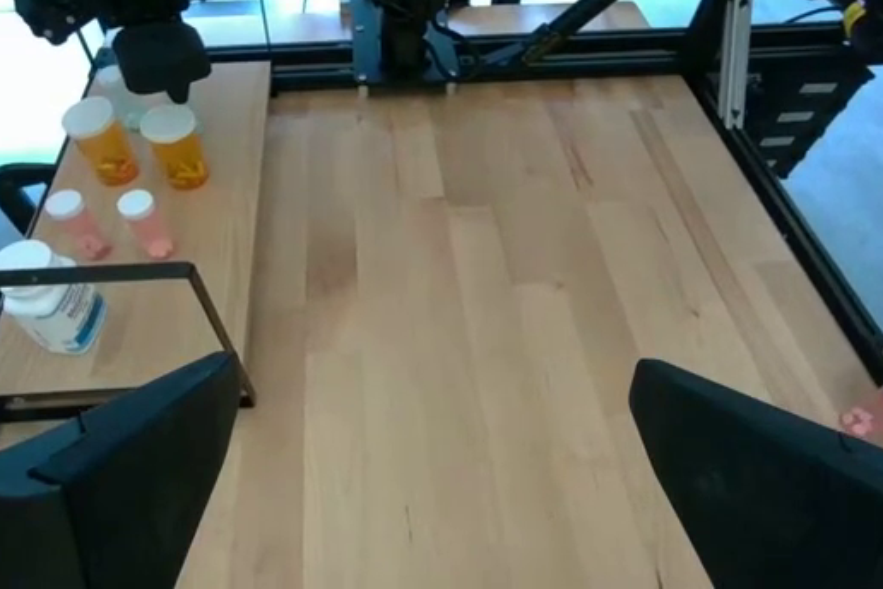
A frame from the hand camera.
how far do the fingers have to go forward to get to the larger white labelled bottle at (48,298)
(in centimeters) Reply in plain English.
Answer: 24.7 centimetres.
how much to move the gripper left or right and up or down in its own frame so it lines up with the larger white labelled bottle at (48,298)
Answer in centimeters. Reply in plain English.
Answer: It's 23.8 centimetres to the left and 7.8 centimetres down in the gripper's frame.
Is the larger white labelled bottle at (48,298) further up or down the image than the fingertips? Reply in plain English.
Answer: The larger white labelled bottle at (48,298) is further up in the image.
